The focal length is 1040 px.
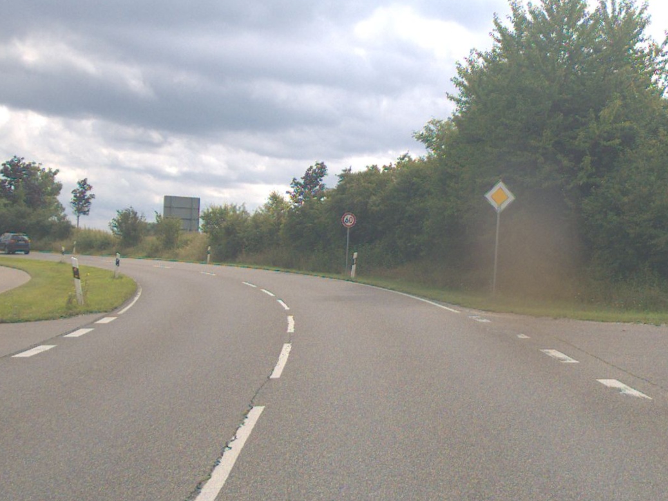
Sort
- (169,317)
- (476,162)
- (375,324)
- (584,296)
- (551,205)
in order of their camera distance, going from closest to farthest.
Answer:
(375,324) → (169,317) → (584,296) → (476,162) → (551,205)

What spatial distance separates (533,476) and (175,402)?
4249mm

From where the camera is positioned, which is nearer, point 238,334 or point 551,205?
point 238,334

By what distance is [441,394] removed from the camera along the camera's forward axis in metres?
10.2

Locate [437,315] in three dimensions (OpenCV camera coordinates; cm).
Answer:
(209, 125, 2085)

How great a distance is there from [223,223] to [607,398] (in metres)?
65.6

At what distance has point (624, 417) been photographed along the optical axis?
8855mm

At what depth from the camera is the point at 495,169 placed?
3312 cm

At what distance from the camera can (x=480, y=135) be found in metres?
31.8

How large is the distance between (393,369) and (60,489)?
6298mm

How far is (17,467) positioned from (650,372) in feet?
25.5

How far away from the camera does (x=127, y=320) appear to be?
68.4ft

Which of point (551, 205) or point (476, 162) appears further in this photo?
point (551, 205)

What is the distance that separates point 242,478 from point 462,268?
33.5 meters

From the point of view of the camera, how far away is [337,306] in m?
24.3

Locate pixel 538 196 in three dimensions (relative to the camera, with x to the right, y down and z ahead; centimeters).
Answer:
(703, -178, 3531)

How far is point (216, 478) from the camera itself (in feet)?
22.1

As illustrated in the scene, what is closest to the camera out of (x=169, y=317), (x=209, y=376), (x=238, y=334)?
(x=209, y=376)

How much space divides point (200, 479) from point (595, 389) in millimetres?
5143

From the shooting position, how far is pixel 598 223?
29.1 m

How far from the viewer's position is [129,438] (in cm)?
810

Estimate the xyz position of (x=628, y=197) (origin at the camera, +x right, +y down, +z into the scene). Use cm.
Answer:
(791, -136, 2746)

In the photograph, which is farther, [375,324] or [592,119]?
[592,119]
